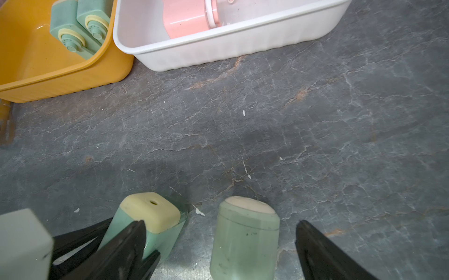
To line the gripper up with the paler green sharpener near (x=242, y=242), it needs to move 1.7 centimetres right.
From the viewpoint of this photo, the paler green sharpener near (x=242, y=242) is 12.2 centimetres away.
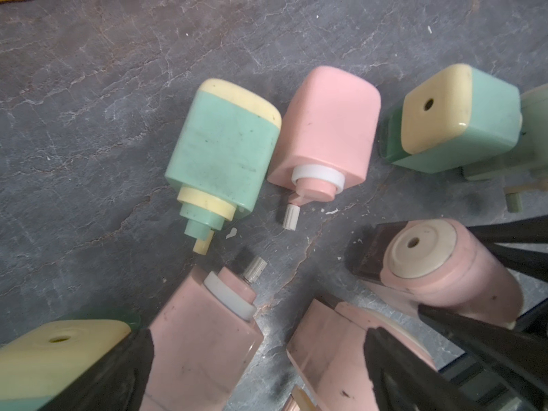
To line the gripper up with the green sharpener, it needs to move 1.7 centimetres left.
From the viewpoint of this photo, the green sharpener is 12.7 centimetres away.
